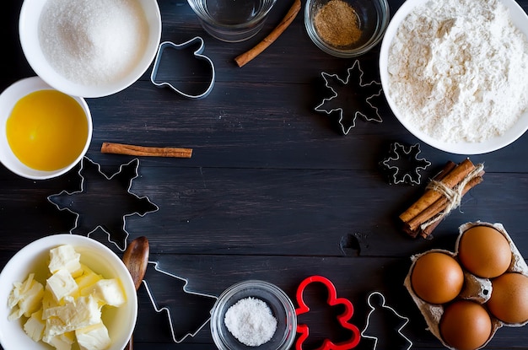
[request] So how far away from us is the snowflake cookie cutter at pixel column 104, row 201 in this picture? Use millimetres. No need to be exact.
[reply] ~667 millimeters
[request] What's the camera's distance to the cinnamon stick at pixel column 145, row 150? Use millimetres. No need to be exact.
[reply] ~669 millimeters
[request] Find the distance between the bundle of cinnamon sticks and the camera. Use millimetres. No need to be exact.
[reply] ~664 millimeters
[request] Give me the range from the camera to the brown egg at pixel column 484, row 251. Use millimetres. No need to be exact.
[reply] ~631 millimeters
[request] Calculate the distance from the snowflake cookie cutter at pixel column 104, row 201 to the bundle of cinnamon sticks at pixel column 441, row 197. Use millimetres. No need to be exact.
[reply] ~289 millimeters
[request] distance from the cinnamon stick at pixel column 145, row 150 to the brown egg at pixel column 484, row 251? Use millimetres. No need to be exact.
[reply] ~295 millimeters
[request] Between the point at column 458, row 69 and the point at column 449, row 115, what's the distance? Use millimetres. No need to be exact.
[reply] ~38 millimeters
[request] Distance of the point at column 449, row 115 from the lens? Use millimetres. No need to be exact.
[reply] ~640 millimeters
